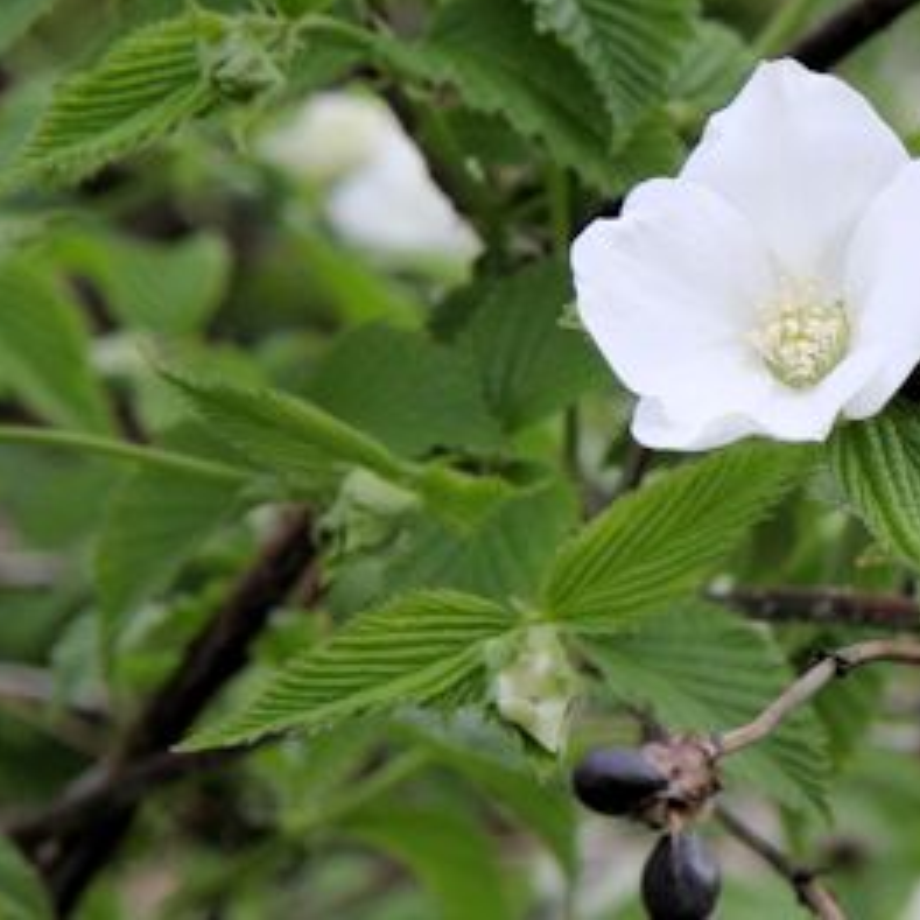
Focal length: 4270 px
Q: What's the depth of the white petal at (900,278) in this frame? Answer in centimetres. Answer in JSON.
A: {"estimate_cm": 42.8}
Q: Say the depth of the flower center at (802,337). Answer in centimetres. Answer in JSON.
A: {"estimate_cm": 44.9}
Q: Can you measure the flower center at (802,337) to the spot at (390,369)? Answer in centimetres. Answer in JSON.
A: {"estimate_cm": 8.1}
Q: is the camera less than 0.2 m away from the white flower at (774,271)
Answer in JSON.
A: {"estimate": false}
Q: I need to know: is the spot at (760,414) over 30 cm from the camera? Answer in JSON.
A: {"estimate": true}
